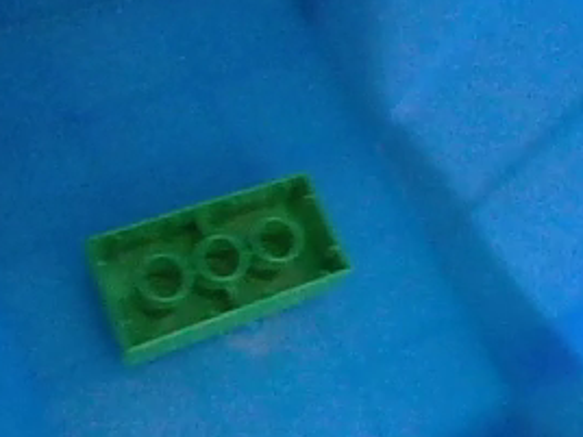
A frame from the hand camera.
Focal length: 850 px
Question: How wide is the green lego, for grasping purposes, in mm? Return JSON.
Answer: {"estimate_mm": 34}

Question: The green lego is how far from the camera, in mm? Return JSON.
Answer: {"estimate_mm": 233}

